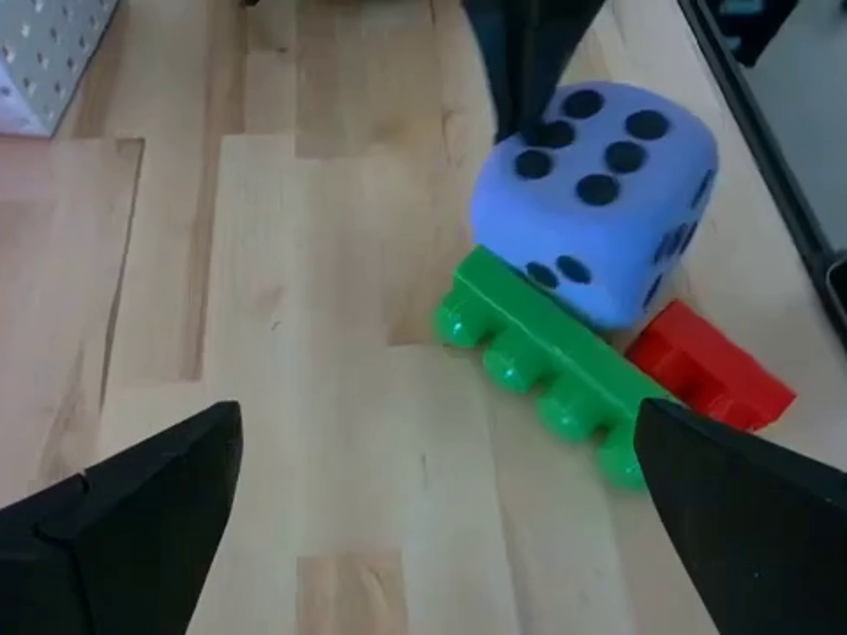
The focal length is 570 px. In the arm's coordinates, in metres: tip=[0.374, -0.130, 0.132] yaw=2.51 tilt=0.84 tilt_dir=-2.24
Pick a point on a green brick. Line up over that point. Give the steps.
Green brick: pixel (549, 366)
Where the gripper would land: (403, 532)
Offset right in the picture ≈ 0.065 m
Offset up in the picture ≈ 0.069 m
Picture right, in the arm's axes = (cos(yaw), sin(yaw)) = (cos(2.51), sin(2.51)) = (-0.807, 0.590)
Picture up, in the arm's axes = (-sin(yaw), cos(yaw)) = (-0.590, -0.807)
Move = offset right * picture right + offset up * picture up = 0.065 * (-0.807, 0.590) + 0.069 * (-0.590, -0.807) = (-0.093, -0.017) m
Goal = tip + move = (0.374, -0.130) + (-0.093, -0.017) = (0.281, -0.147) m
Distance to move = sqrt((-0.093)^2 + (-0.017)^2) = 0.095 m
Lined up before the move (within 0.02 m)? 0.095 >= 0.02, so no
